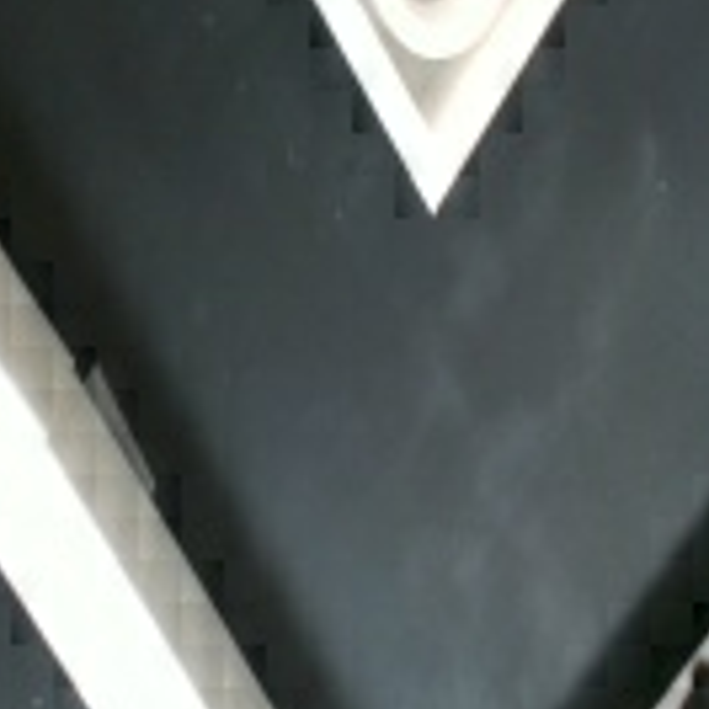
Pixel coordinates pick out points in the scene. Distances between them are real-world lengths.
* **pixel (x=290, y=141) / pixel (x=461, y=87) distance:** 4.7 cm
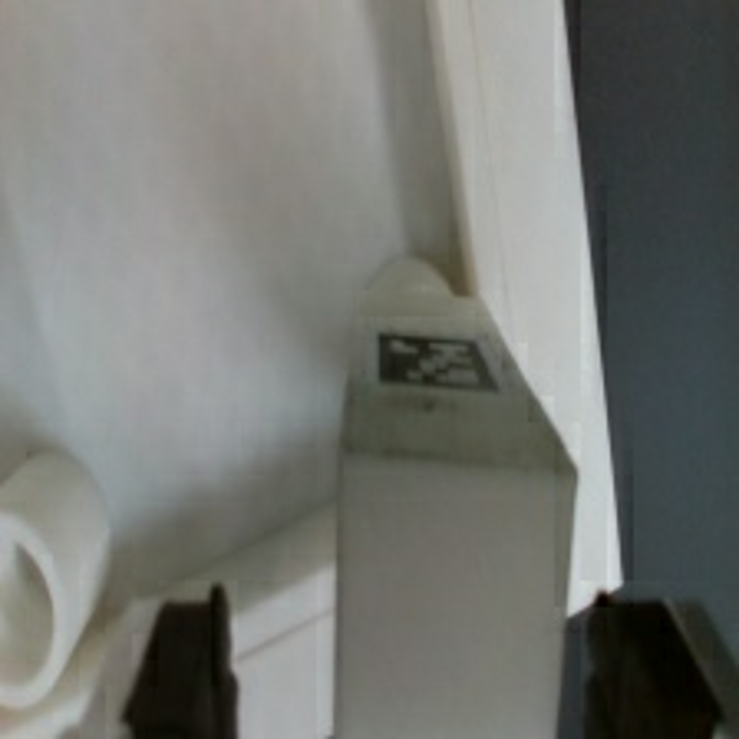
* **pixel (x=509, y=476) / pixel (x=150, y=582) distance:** 13.5 cm
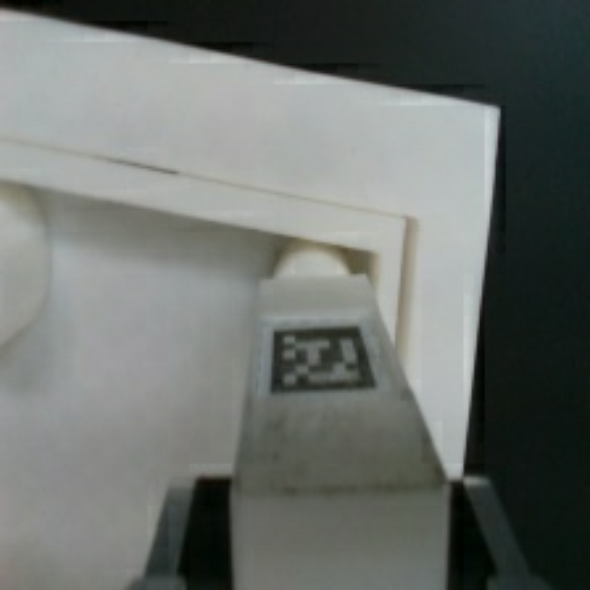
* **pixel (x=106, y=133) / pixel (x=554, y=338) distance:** 15.9 cm
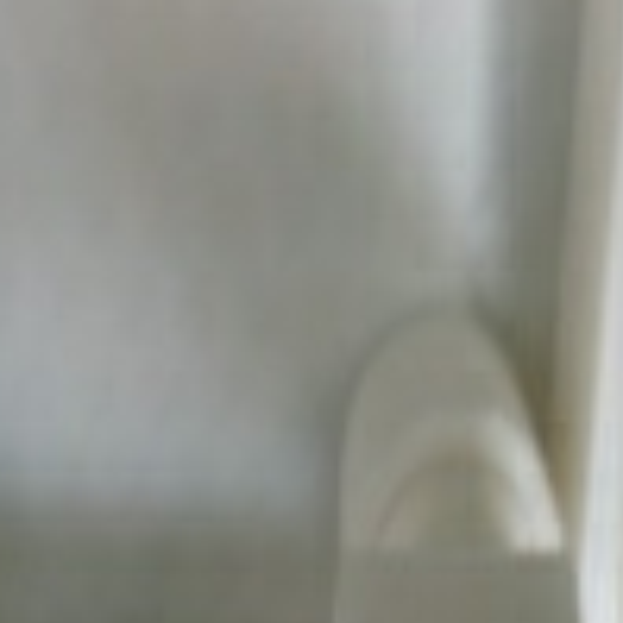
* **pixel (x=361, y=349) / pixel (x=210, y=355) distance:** 2.4 cm
